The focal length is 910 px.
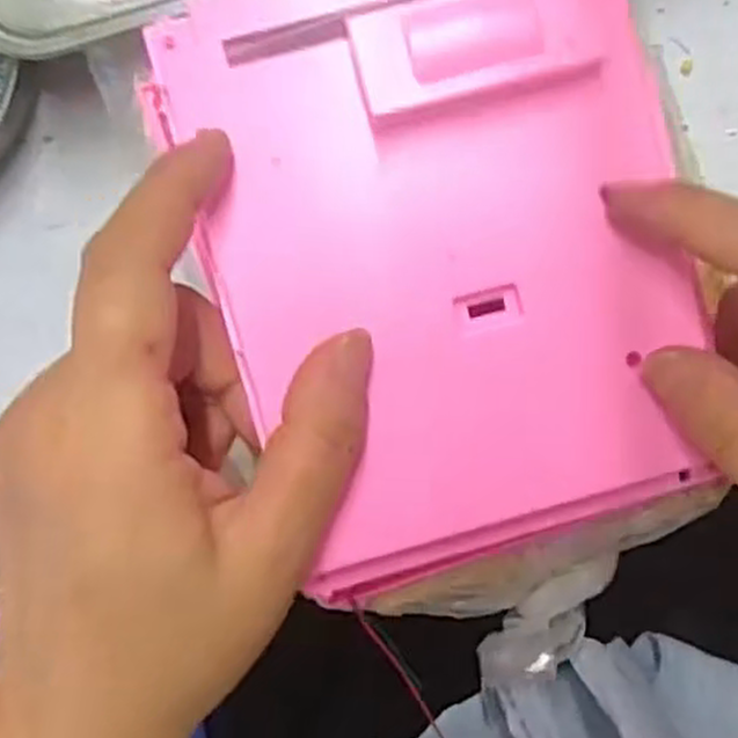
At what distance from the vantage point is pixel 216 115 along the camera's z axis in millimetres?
237

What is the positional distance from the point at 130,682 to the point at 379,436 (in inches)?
3.28

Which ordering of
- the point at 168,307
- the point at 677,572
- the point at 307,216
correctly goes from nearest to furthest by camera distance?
the point at 168,307
the point at 307,216
the point at 677,572

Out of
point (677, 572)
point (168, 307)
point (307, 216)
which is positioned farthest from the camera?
point (677, 572)

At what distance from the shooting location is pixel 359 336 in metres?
0.23

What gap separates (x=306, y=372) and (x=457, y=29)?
0.09m

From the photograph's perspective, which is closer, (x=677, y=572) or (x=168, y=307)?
(x=168, y=307)

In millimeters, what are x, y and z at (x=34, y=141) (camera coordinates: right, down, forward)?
(-109, -75, 317)

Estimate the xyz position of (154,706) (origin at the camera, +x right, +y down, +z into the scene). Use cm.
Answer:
(-5.0, 8.0, 22.0)

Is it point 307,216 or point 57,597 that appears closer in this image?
point 57,597

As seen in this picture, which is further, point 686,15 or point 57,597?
point 686,15

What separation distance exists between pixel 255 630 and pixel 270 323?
0.252ft

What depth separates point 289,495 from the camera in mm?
219

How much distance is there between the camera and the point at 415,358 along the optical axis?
240 millimetres

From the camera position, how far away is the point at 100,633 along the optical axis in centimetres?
21.1

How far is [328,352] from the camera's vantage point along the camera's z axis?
0.22 meters

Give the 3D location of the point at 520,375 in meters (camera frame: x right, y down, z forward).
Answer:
(0.041, 0.002, 0.243)

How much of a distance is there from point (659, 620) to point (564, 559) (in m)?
0.09

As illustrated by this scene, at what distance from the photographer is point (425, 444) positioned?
24.3cm

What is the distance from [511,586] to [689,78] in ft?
0.59

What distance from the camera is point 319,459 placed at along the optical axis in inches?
8.72

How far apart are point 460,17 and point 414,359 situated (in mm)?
85

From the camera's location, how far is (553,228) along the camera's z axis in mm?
235
